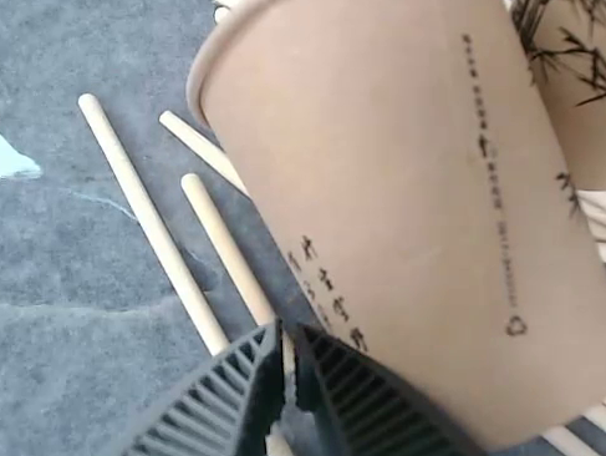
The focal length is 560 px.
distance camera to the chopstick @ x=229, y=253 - 6.2 inches.
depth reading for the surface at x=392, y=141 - 3.8 inches.
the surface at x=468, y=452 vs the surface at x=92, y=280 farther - The surface at x=92, y=280.
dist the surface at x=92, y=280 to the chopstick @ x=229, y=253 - 1.5 inches.
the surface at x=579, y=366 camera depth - 3.9 inches.
